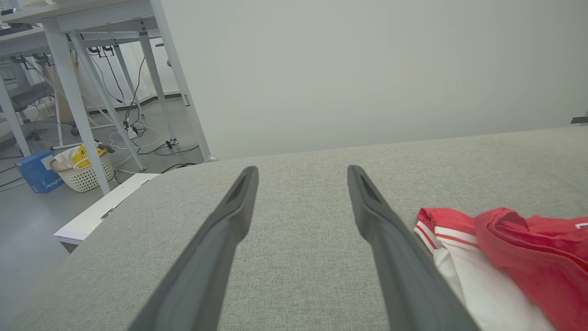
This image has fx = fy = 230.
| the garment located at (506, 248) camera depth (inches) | 6.6 |
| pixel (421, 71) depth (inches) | 22.9 |
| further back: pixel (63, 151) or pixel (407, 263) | pixel (63, 151) |
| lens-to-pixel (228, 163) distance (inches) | 18.8 |
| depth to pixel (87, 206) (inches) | 42.9 |
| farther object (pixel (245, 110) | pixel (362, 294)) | pixel (245, 110) |
